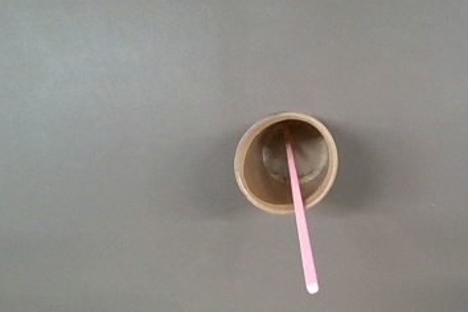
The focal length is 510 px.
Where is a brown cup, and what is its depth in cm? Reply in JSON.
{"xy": [270, 164], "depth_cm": 51.3}
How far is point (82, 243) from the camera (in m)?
0.548
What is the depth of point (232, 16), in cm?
50.8
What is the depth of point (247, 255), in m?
0.544
